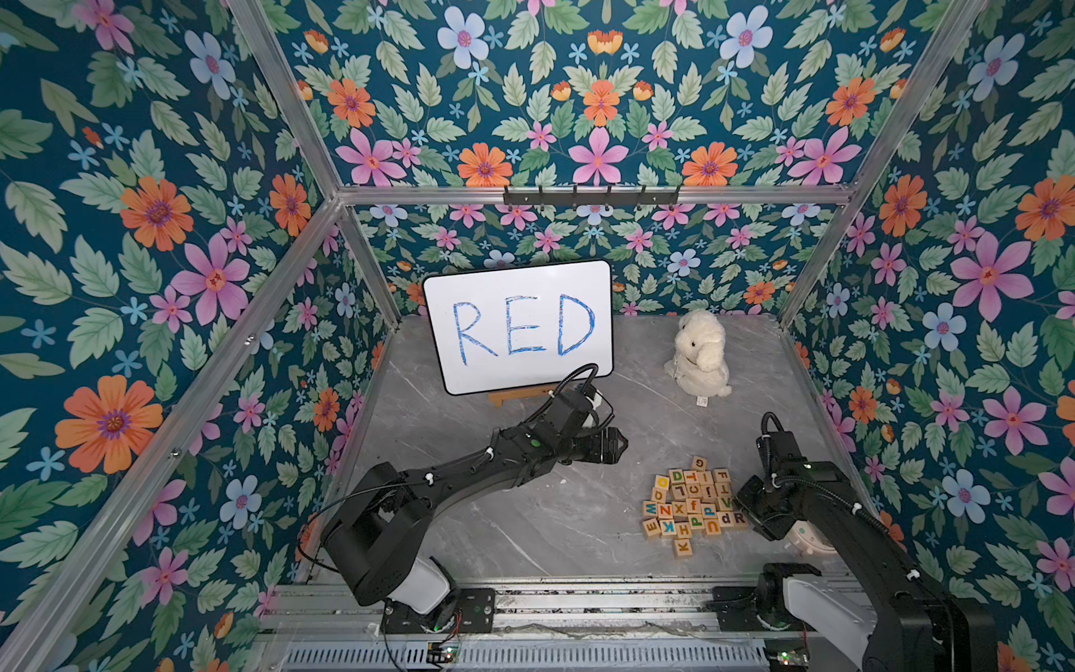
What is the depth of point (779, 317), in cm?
125.6
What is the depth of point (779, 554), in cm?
82.0
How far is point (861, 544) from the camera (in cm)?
48.8
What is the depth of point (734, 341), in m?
1.184
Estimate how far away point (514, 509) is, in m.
0.877
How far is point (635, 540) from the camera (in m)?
0.838
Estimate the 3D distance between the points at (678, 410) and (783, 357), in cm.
37.4
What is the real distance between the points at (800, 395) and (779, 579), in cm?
55.4
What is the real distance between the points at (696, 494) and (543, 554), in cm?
34.0
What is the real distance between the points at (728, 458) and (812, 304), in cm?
53.3
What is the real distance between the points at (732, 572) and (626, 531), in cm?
21.2
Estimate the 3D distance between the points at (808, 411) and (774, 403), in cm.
8.3
